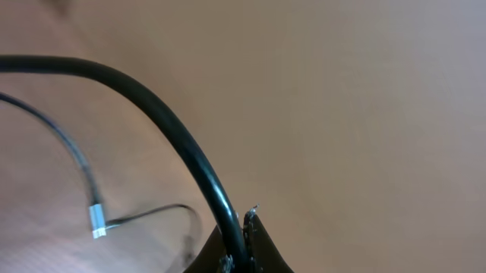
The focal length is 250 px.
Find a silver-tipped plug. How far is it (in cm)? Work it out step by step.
Location: (96, 216)
Edges: (95, 204), (100, 236)
Apparent size = sqrt((100 - 95)^2 + (236 - 204)^2) = 32 px
Real size ≈ 4.9 cm
Depth = focal length * real size / apparent size = 250 * 4.9 / 32 = 38.3 cm
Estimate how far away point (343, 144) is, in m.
0.404
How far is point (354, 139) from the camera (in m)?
0.393
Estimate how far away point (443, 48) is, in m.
0.294
